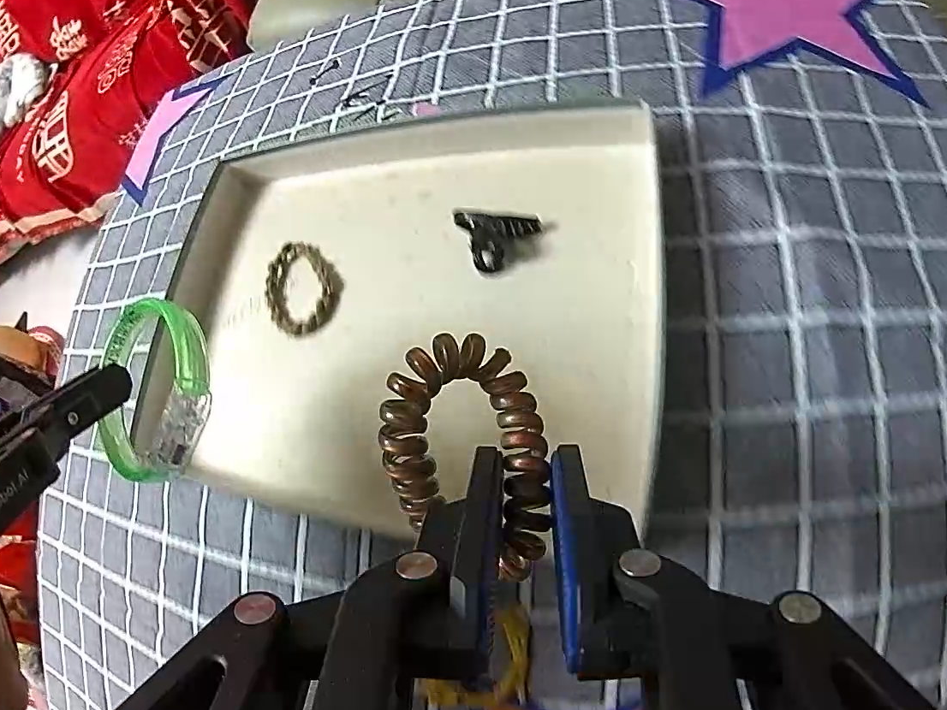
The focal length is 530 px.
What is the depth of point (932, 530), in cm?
16.7
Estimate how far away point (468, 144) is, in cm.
28.8
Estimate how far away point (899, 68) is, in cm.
25.0
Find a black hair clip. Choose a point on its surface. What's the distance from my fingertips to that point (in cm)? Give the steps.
Where the fingertips would meet: pixel (526, 476), depth ≈ 12.9 cm
Black hair clip: pixel (485, 227), depth ≈ 25.8 cm
Ahead = object depth - fingertip depth = 25.8 - 12.9 = 12.9 cm
Right of the fingertips ≈ -1.9 cm
Down from the fingertips ≈ -8.8 cm
Straight-line distance = sqrt(ahead^2 + right^2 + down^2) = sqrt(12.9^2 + (-1.9)^2 + (-8.8)^2) = 15.7 cm
